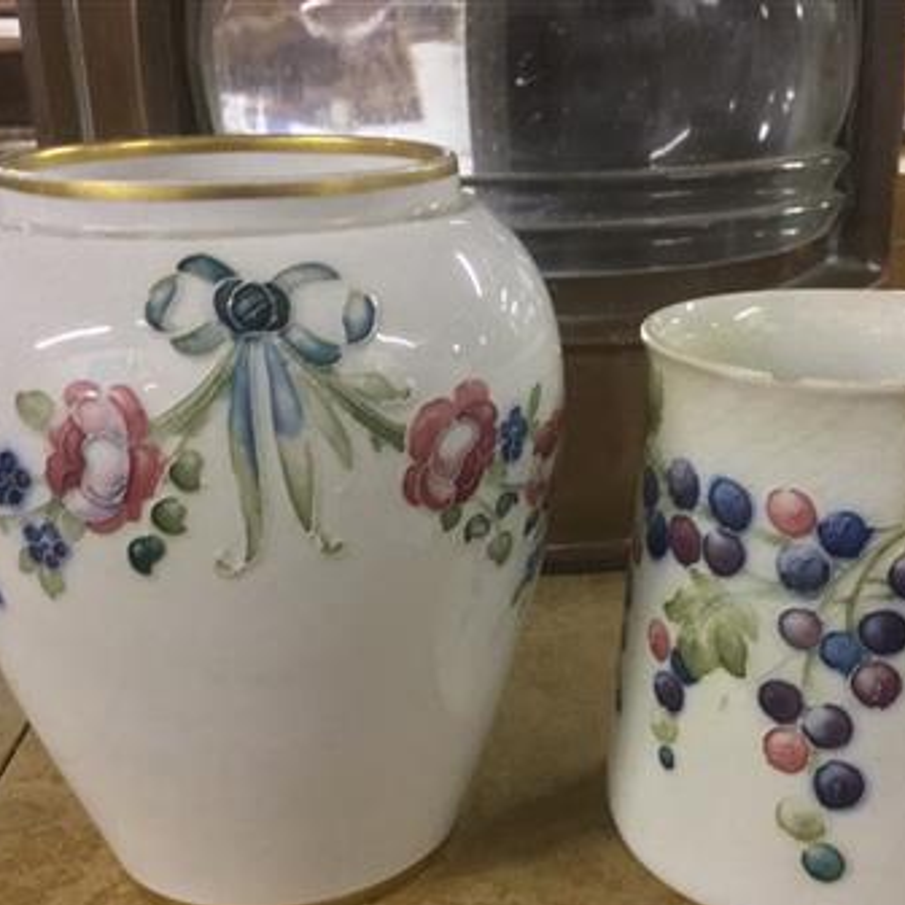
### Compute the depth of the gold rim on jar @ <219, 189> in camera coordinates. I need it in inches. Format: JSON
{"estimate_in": 13.4}

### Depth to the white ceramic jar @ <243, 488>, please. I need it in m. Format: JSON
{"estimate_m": 0.339}

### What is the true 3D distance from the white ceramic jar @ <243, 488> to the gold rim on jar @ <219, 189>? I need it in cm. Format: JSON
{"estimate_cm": 4.5}

